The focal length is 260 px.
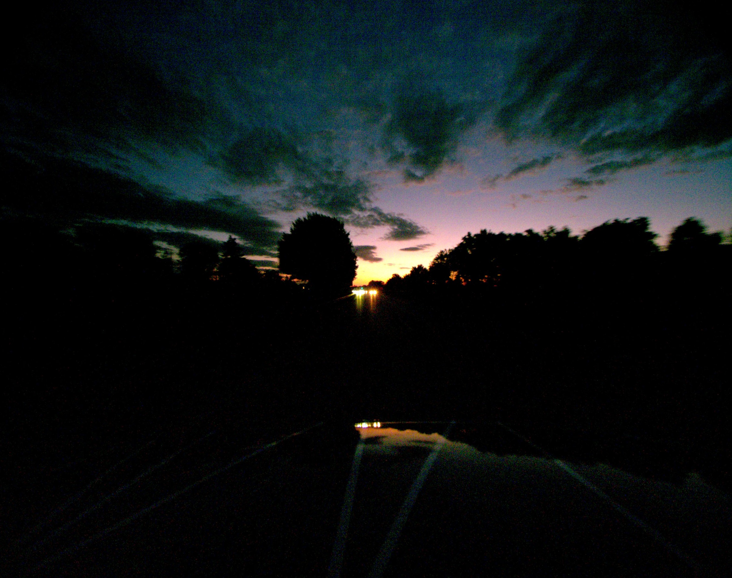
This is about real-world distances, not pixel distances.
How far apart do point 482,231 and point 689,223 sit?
25.5 m

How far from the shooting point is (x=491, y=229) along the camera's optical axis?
5066cm

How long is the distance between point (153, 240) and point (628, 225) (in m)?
73.6

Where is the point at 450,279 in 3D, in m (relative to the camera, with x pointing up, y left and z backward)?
(2.89, -19.69, -60.76)

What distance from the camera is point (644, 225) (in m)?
37.9

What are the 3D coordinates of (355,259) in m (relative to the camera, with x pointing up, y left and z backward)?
(6.67, 2.56, -52.93)

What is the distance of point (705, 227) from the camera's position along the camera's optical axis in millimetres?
25772

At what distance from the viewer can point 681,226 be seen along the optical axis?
27.0 metres

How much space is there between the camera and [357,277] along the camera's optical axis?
67.1 meters

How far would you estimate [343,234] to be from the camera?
36194mm

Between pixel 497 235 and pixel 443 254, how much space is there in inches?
882

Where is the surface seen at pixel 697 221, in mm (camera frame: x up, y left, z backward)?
(7192, -33566, -26147)

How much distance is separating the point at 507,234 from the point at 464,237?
11.2 meters

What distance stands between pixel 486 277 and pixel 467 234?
10.1 metres

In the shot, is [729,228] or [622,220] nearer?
[729,228]

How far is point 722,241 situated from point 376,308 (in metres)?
34.9

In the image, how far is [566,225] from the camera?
2898cm

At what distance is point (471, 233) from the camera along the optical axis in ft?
166

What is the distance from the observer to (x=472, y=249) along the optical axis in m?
48.3
